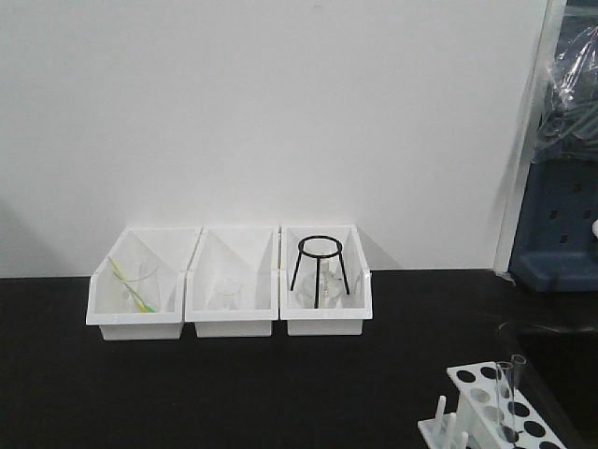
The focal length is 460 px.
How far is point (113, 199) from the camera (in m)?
0.921
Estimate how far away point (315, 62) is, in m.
0.820
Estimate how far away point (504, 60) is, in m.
0.834
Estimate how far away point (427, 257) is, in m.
0.988
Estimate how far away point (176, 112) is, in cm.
85.0
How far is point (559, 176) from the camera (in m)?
0.892
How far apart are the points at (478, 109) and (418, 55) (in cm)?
16.0
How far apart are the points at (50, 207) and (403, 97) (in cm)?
72.0
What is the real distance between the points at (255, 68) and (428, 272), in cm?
55.0
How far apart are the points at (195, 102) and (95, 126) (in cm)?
19.7
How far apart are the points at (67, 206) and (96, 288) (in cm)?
24.1
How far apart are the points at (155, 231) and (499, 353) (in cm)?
68.0
